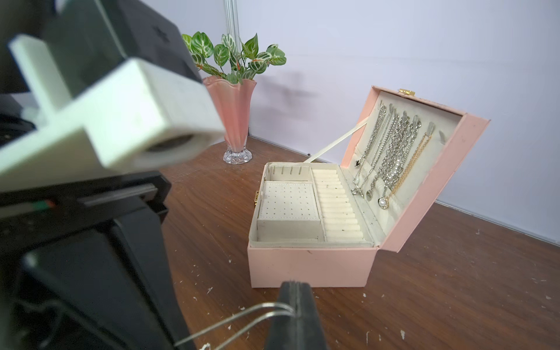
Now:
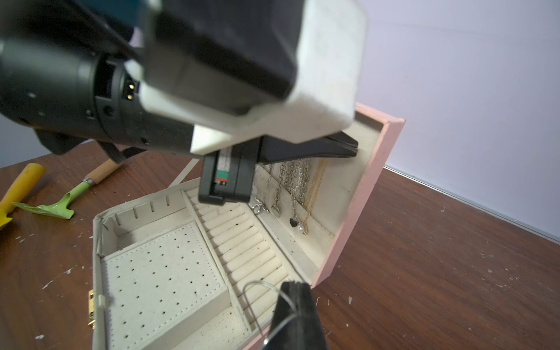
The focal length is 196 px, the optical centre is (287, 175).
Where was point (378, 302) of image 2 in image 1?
[435, 336]
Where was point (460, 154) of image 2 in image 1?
[487, 174]
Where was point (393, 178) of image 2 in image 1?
hidden
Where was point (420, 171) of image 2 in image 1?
[446, 193]
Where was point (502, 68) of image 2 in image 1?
[518, 91]
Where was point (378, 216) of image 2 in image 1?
[412, 241]
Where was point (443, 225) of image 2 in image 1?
[483, 249]
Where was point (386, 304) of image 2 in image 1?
[443, 338]
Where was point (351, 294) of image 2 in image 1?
[402, 327]
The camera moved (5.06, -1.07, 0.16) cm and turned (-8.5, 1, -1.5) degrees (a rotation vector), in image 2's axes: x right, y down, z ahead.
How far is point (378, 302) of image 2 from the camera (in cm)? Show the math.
Same point in image 1: (435, 336)
Lens distortion: small, but non-square pixels can throw off triangulation
Depth by eye ≈ 28.1 cm
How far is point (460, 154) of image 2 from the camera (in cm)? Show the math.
Same point in image 1: (487, 174)
Lens distortion: small
With the camera's turn undone = (487, 174) rotated by (8.5, -1, 1.5) degrees = (482, 150)
Shift in x = 482 − 460 = 22 px
Pixels from centre = 482 − 287 = 195 px
Depth = (focal length × move right − pixels from centre × move ahead) ÷ shift = (196 × 5.06 − 195 × 0.16) ÷ 22 = (991.76 − 31.2) ÷ 22 = 960.56 ÷ 22 = 43.7 cm
